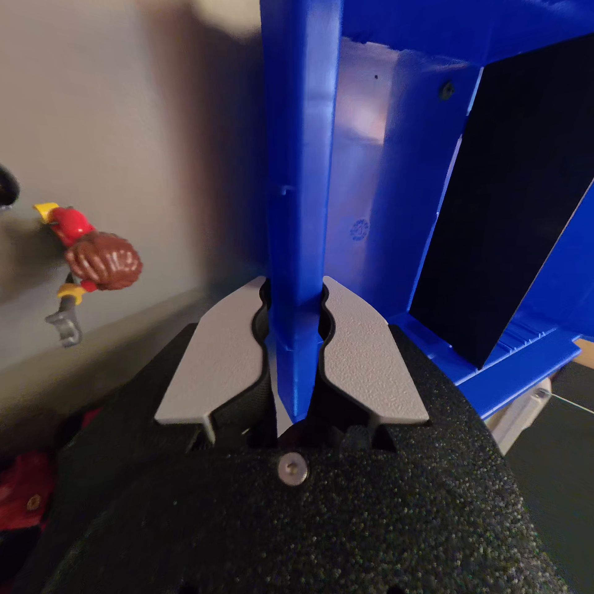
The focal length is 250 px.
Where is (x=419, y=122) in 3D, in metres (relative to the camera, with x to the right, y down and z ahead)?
(0.073, -0.103, 0.147)

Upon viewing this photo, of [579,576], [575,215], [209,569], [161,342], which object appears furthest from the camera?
[579,576]

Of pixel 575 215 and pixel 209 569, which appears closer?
pixel 209 569

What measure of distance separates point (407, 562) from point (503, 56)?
8.55 inches

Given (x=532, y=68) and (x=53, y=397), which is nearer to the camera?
(x=53, y=397)

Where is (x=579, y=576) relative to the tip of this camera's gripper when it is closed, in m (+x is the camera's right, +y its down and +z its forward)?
(0.316, 0.321, 0.133)

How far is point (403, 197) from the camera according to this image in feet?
0.557

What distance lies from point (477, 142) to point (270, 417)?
23.9 cm

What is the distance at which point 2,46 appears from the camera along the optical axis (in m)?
0.061

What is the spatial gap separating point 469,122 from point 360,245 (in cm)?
10.4

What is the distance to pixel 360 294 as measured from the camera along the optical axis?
0.196 meters

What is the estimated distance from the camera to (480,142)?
0.159 m

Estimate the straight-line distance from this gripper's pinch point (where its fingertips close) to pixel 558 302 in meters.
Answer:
0.278

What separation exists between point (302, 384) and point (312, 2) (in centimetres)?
14.7

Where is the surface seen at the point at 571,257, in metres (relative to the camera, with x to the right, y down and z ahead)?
(0.258, -0.037, 0.234)

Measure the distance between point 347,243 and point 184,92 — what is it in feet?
0.370

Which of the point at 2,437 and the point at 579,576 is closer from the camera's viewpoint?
the point at 2,437

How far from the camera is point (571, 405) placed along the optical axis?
0.262 m

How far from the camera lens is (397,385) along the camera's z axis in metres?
0.072

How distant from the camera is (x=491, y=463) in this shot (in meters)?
0.055

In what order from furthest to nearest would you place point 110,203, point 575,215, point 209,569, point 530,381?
1. point 575,215
2. point 530,381
3. point 110,203
4. point 209,569

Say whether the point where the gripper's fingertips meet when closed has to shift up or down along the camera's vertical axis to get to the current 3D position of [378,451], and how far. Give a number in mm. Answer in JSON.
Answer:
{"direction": "down", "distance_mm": 42}

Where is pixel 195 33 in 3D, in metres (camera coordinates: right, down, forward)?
(-0.034, -0.089, 0.084)

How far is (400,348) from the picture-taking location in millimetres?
84

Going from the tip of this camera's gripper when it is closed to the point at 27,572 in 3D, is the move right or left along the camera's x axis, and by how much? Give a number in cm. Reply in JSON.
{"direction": "left", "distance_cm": 4.2}

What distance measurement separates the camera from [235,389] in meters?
0.069

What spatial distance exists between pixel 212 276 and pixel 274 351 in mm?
80
